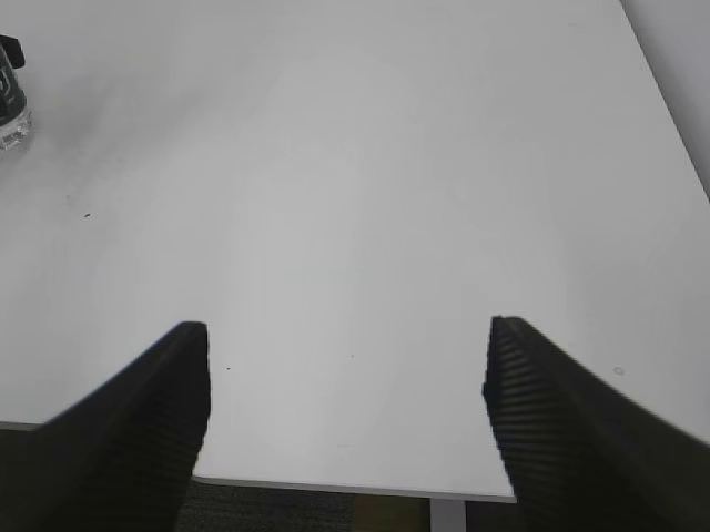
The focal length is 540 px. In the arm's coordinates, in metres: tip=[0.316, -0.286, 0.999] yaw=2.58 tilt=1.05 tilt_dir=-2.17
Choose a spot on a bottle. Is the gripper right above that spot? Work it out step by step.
Bottle: at (16, 116)
Spot straight below the gripper: (315, 530)
Error right in the picture ≈ -0.224 m
Error up in the picture ≈ 0.262 m
Picture right, in the arm's axes = (cos(yaw), sin(yaw)) = (cos(2.58), sin(2.58)) = (-0.846, 0.533)
Picture up, in the arm's axes = (-sin(yaw), cos(yaw)) = (-0.533, -0.846)
Move = error right × picture right + error up × picture up = -0.224 × (-0.846, 0.533) + 0.262 × (-0.533, -0.846) = (0.050, -0.341) m
Target = tip + move = (0.316, -0.286) + (0.050, -0.341) = (0.366, -0.627) m
Distance to move = √(0.050² + (-0.341)²) = 0.345 m
Lined up (within 0.02 m)? 0.345 ≥ 0.02, so no
